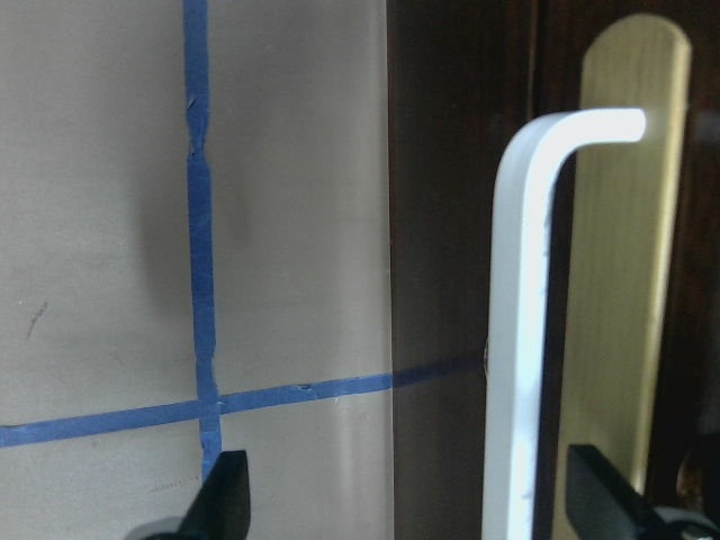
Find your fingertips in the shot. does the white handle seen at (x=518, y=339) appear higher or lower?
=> The white handle seen at (x=518, y=339) is higher in the shot.
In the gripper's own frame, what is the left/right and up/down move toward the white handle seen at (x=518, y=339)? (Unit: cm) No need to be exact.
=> Translate 2 centimetres to the right and 5 centimetres up.
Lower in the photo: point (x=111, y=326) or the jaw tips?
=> The jaw tips are lower in the photo.
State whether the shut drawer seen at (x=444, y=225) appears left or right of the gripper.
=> I'd say right.
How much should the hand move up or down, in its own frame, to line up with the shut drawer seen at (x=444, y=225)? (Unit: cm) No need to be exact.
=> The shut drawer seen at (x=444, y=225) is 7 centimetres up.
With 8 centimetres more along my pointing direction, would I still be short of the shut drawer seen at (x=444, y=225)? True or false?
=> false
